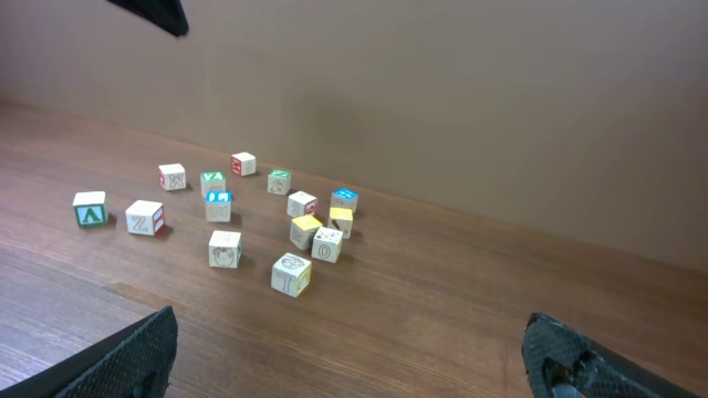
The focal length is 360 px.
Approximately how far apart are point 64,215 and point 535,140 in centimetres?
64.9

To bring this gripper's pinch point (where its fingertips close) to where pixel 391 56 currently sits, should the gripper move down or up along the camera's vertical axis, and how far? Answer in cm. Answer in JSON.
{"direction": "up", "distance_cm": 25.3}

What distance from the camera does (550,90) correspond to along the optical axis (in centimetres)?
51.2

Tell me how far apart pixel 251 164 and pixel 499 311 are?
1.436 feet

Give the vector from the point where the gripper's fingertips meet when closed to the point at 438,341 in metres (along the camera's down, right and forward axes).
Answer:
(0.102, 0.084, 0.247)

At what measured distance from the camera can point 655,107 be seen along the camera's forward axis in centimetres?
48.5

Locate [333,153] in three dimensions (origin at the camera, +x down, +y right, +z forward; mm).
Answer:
(-80, -31, 644)

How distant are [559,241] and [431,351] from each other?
13.87 inches

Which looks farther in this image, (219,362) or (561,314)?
(561,314)

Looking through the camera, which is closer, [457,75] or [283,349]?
[283,349]

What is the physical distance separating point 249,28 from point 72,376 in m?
0.634

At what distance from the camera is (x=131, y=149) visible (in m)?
0.640

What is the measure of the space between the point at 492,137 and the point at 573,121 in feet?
0.366

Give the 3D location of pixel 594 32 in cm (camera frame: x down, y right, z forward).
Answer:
(-22.0, 32.4, 47.2)

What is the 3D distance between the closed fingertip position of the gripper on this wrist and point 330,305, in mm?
280

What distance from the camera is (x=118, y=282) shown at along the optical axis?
348 mm

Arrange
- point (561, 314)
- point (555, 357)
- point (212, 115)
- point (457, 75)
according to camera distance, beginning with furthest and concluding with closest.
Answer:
point (212, 115), point (457, 75), point (561, 314), point (555, 357)

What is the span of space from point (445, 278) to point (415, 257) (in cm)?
4.9

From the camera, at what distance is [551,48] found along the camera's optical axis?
492 millimetres

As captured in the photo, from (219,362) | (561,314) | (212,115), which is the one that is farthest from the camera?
(212,115)

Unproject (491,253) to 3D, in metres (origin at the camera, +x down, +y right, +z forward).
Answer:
(0.078, 0.197, 0.501)

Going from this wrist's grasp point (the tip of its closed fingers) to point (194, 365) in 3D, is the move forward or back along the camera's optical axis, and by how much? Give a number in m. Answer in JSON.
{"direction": "forward", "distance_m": 0.186}

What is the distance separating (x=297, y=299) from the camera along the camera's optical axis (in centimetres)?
36.5

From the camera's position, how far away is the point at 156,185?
0.538 metres

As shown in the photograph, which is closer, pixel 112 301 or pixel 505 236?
pixel 112 301

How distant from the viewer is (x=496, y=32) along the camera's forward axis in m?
0.503

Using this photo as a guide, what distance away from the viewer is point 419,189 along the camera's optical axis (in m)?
0.625
